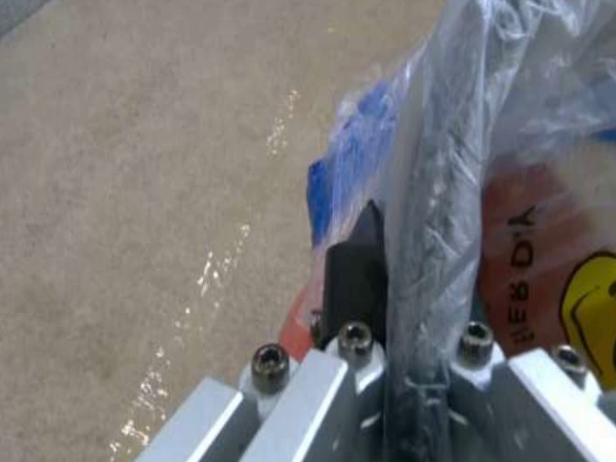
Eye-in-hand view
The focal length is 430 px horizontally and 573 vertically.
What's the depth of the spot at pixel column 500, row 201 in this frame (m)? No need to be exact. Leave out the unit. 0.18
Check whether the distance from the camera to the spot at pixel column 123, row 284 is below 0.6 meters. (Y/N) Y
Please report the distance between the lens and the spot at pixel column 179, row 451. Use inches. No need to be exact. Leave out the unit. 3
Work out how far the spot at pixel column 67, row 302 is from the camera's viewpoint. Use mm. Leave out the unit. 478
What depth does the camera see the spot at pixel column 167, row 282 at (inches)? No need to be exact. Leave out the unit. 19
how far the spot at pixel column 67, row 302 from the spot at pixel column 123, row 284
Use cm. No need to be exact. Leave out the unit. 6
